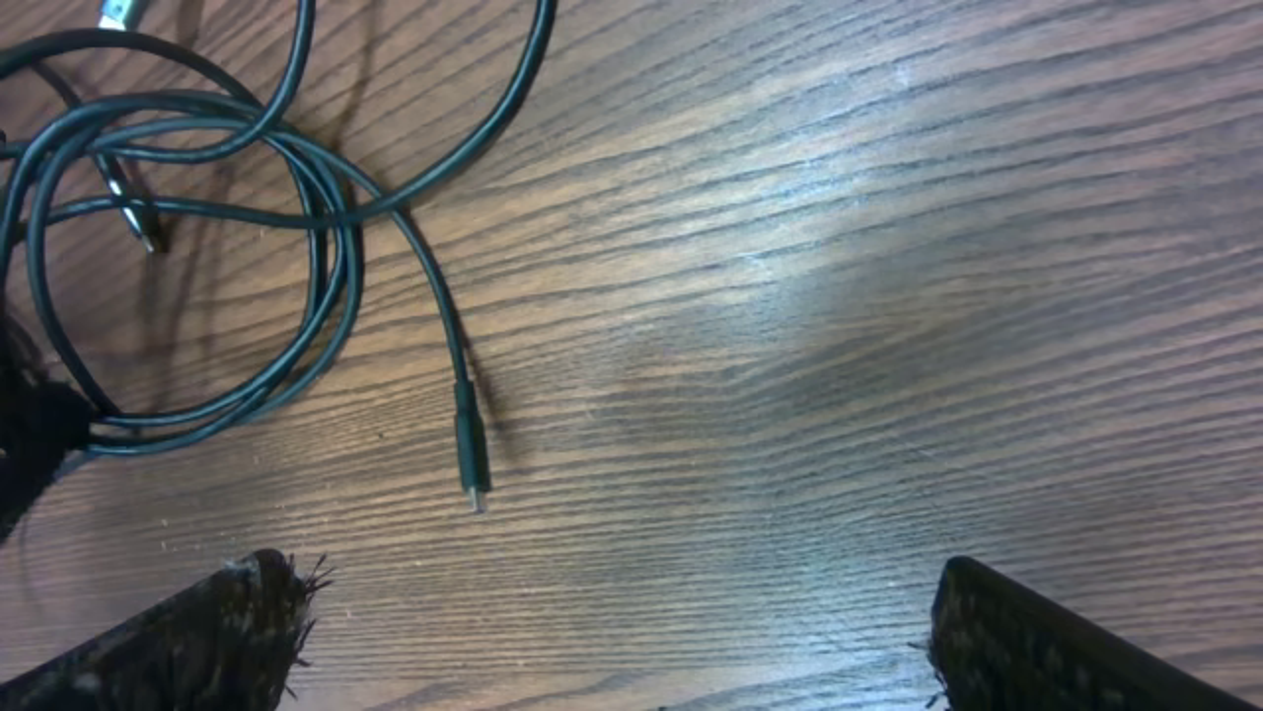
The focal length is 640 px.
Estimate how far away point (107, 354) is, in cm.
26.8
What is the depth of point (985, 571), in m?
0.086
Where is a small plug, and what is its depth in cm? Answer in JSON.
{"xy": [470, 433], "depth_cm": 20.8}
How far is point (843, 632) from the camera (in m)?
0.184
